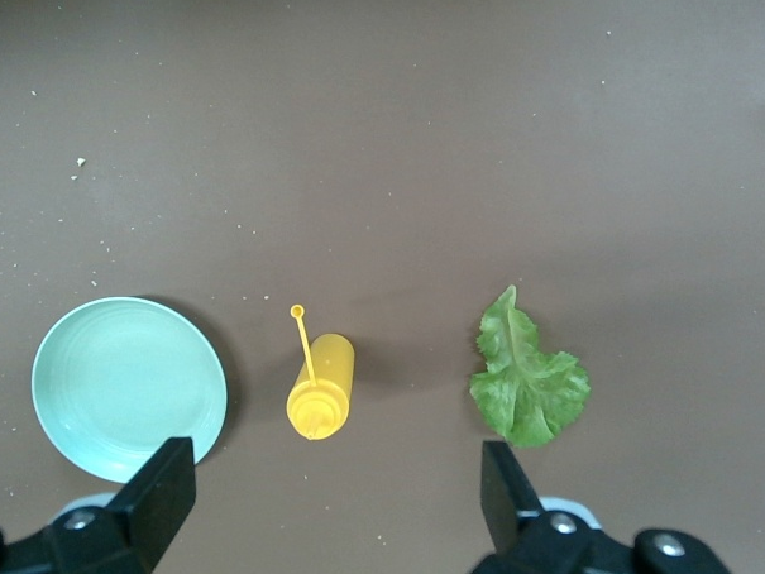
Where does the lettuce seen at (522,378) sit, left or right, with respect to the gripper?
Right
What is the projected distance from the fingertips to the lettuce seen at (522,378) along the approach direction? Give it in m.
0.326 m
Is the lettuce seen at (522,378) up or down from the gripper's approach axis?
Down
